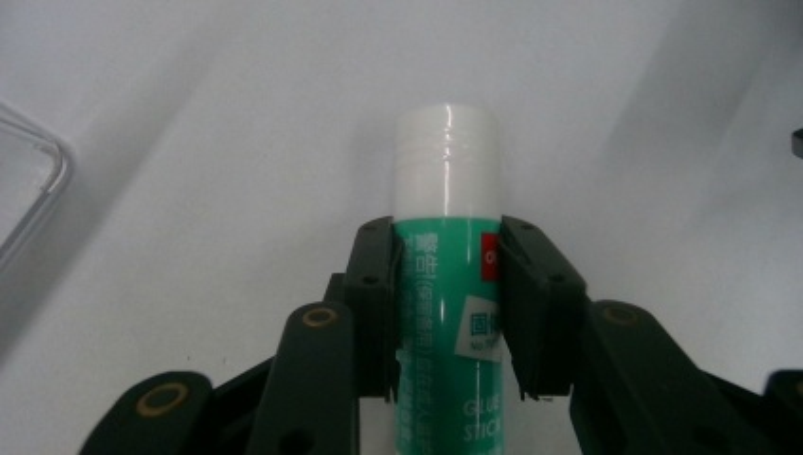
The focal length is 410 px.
1. In top-left-origin pixel coordinates, is the y of the white cap at (447, 137) minus the y of the green glue stick at (447, 215) positive or negative?
Negative
2. Treated as a south-up map, would the white cap at (447, 137) lie to the north of the green glue stick at (447, 215)?
No
